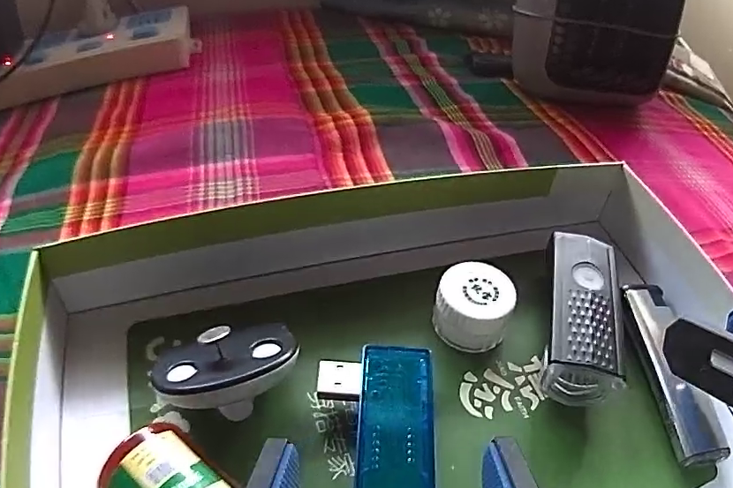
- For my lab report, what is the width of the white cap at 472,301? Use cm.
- 2.6 cm
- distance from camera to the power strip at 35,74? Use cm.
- 28.9 cm
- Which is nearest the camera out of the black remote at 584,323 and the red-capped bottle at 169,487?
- the red-capped bottle
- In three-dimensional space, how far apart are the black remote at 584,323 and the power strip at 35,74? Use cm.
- 36.6 cm
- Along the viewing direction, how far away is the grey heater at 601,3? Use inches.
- 10.8 in
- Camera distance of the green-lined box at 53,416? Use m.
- 0.149 m
